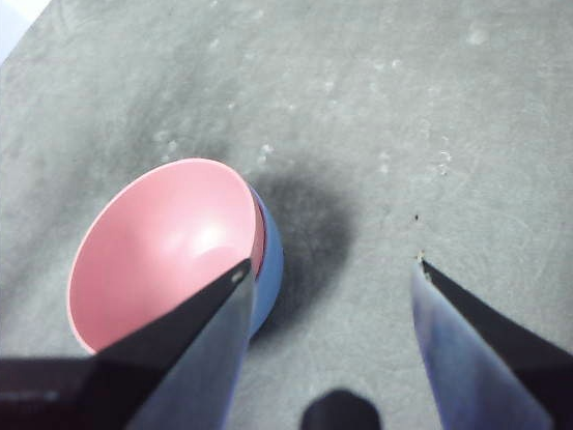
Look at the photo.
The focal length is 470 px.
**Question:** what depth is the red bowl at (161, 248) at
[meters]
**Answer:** around 0.39m

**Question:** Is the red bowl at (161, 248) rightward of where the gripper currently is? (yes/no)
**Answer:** no

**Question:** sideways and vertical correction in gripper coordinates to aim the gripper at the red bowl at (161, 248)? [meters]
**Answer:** left 0.14m; down 0.12m

